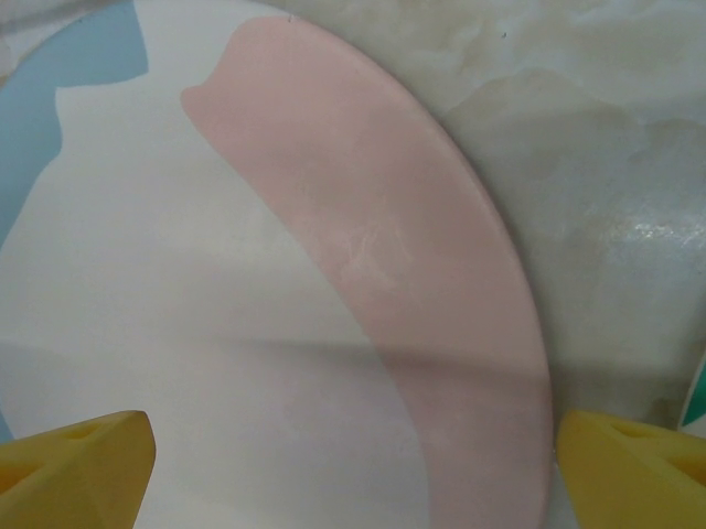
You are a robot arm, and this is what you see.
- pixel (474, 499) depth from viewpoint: 11.8 centimetres.
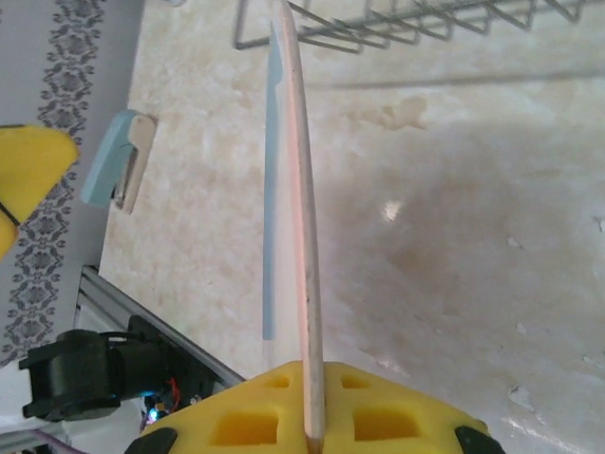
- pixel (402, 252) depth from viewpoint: 31.7 centimetres.
